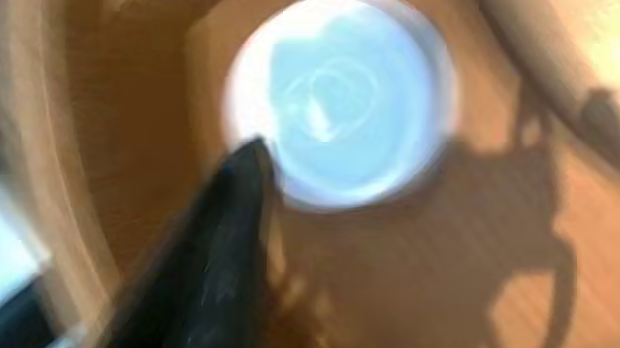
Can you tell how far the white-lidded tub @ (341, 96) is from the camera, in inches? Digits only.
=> 9.8
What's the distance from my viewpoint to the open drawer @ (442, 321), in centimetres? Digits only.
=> 28.5
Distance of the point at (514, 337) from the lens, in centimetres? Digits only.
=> 27.8
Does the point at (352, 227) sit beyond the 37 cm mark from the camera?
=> No.
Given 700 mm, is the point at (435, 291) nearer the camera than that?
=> Yes.
